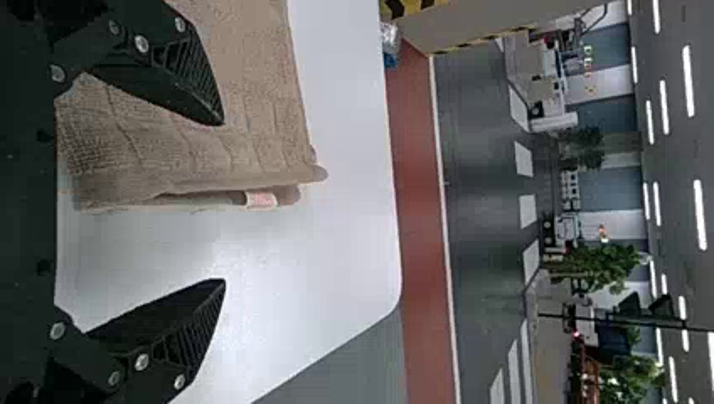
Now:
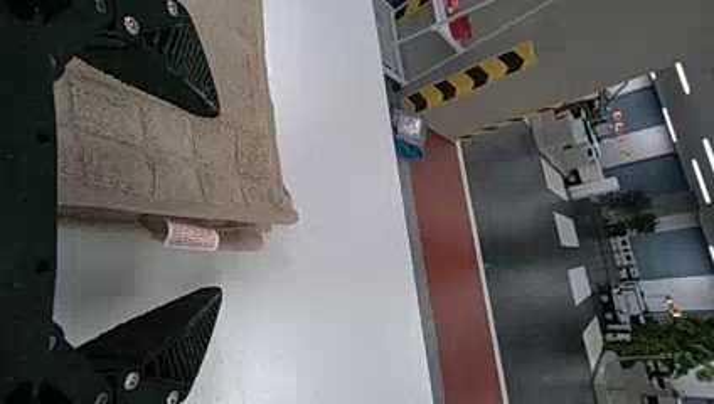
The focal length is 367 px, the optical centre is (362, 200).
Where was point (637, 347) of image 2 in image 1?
[566, 266]
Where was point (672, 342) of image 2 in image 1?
[596, 263]
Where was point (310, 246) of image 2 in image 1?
[307, 68]
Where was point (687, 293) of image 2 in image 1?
[617, 224]
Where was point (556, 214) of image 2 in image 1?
[517, 144]
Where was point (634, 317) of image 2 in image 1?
[568, 241]
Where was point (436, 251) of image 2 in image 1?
[401, 165]
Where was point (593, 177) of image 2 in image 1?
[555, 111]
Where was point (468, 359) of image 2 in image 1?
[422, 264]
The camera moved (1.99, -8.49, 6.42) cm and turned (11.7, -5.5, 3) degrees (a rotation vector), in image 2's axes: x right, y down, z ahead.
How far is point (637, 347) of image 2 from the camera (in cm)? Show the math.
Same point in image 1: (566, 266)
Lens distortion: small
Without the rotation = (566, 266) rotated by (-11.7, 5.5, -3) degrees = (635, 341)
Disparity in y = 341 - 347 = -6 px, too small to triangulate
Depth by eye ≈ 662.7 cm
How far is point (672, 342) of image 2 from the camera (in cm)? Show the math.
Same point in image 1: (596, 263)
Lens distortion: small
Without the rotation = (596, 263) rotated by (-11.7, 5.5, -3) degrees = (670, 337)
Disparity in y = 337 - 342 = -5 px, too small to triangulate
Depth by eye ≈ 661.3 cm
